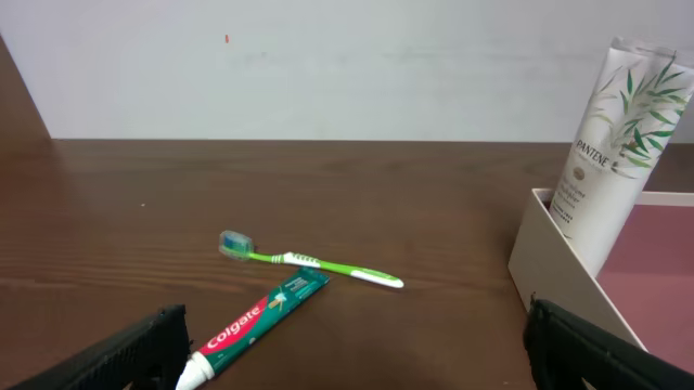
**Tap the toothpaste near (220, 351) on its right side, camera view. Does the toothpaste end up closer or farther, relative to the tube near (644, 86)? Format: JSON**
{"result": "farther"}

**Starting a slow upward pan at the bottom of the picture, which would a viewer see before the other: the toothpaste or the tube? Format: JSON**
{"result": "the toothpaste"}

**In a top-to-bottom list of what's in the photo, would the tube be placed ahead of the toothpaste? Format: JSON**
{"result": "yes"}

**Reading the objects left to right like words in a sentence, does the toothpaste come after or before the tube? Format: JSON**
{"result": "before"}

